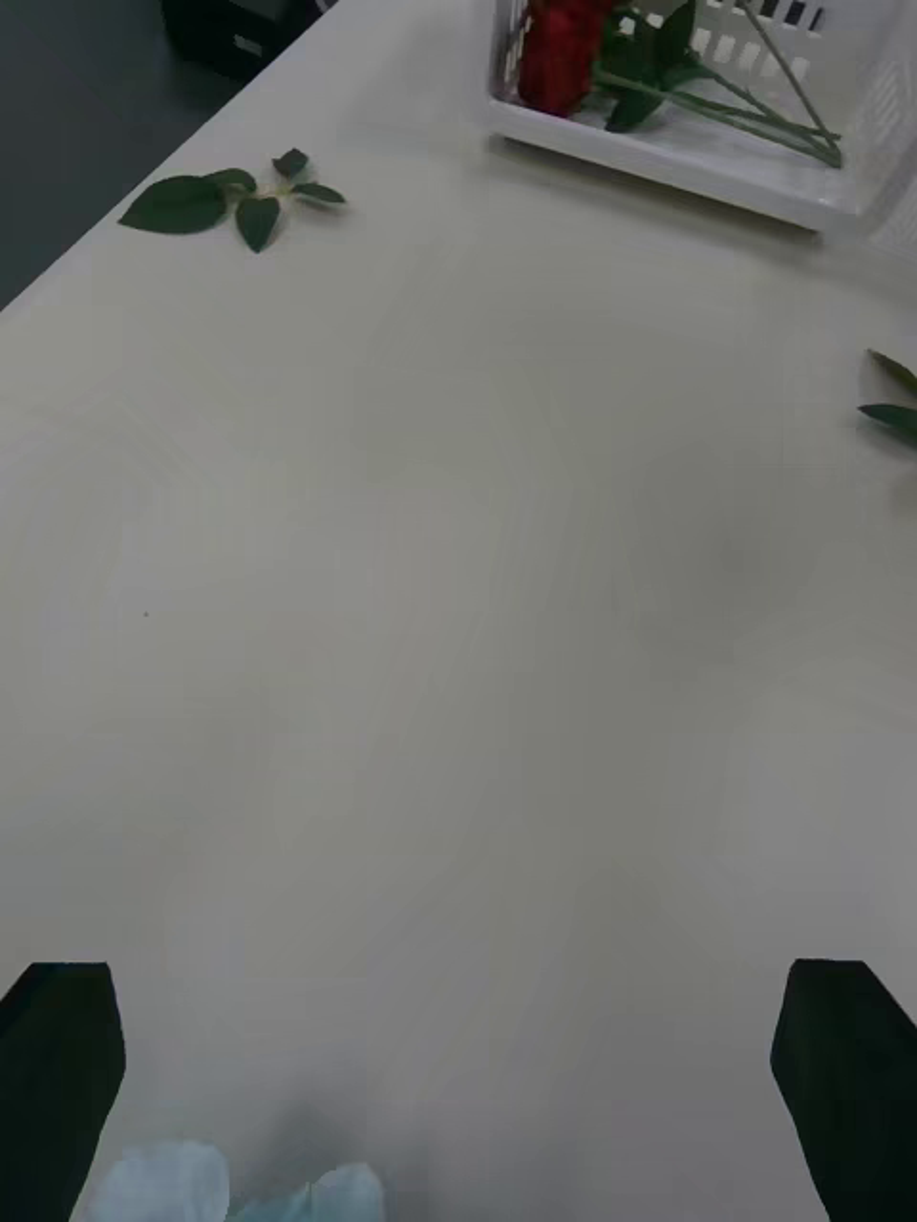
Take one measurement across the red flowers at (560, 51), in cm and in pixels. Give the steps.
Actual size ≈ 6.1 cm
Opposite edges: (524, 40), (593, 61)
Apparent size = √((593 − 524)² + (61 − 40)²) = 72 px
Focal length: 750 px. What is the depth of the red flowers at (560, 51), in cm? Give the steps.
Distance from the camera = focal length × actual size ÷ apparent size = 750 × 6.1 ÷ 72 = 63.5 cm
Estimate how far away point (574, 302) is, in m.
0.55
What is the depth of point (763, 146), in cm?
70.1
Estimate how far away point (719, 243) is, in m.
0.62
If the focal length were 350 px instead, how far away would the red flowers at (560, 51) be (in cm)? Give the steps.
Distance from the camera = focal length × actual size ÷ apparent size = 350 × 6.1 ÷ 72 = 29.7 cm
